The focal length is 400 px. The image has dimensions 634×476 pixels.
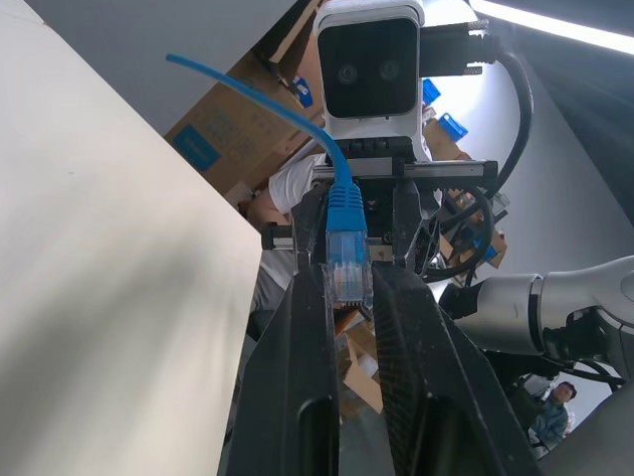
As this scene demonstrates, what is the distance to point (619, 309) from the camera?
0.26m

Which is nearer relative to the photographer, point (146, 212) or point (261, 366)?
point (261, 366)

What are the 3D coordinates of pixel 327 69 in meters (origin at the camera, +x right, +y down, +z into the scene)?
(0.004, -0.071, 0.167)

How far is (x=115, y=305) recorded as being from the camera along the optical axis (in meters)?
0.31

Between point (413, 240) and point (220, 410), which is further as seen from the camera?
point (220, 410)

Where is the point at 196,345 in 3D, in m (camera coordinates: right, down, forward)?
(-0.108, 0.097, 0.356)

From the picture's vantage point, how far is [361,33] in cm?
15.3

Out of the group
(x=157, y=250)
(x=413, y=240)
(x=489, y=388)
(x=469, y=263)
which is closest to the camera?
(x=489, y=388)

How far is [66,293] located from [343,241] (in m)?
0.26

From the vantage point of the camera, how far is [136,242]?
0.39 metres

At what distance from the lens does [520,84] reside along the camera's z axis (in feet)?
0.57

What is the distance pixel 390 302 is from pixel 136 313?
30.2cm

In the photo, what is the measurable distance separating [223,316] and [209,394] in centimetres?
11.1

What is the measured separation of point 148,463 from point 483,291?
27.5 centimetres

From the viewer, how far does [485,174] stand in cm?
17.9

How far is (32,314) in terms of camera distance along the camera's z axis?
249 mm

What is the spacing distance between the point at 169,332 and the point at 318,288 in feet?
0.97

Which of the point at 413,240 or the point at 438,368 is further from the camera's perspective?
the point at 413,240

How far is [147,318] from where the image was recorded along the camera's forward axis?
33.1cm

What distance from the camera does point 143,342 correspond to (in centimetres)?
30.9

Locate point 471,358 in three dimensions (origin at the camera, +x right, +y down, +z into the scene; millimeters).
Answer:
(25, 20, 65)

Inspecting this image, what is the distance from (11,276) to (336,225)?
250 millimetres

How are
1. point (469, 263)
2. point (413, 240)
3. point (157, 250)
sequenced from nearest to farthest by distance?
point (413, 240) → point (469, 263) → point (157, 250)
